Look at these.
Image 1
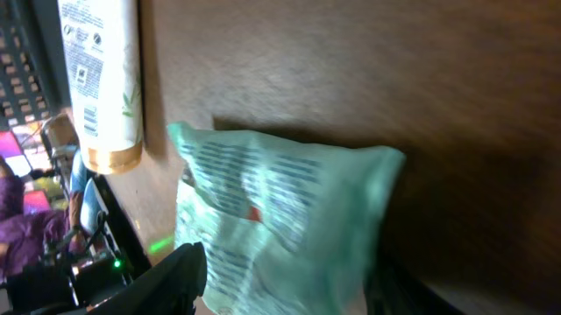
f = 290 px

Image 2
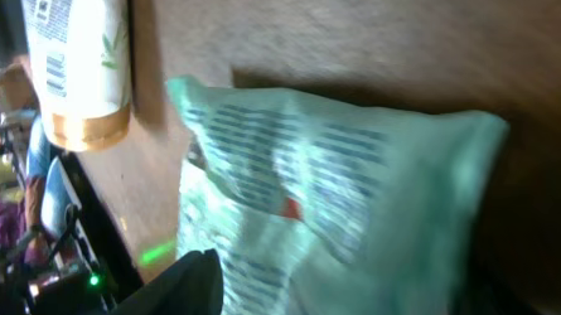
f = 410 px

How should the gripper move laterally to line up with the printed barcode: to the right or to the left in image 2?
Left

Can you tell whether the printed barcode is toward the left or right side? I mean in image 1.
Left

